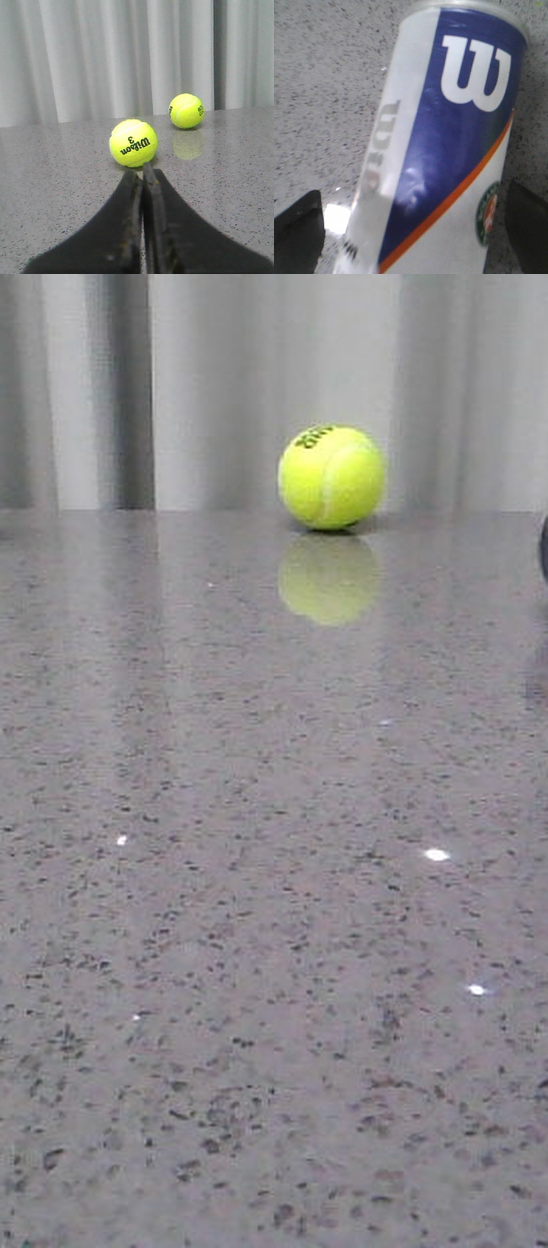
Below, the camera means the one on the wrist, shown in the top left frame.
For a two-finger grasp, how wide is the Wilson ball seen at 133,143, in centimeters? The true width of the Wilson ball seen at 133,143 is 6.6 cm.
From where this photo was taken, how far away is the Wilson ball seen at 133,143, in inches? In this image, the depth of the Wilson ball seen at 133,143 is roughly 14.6 in.
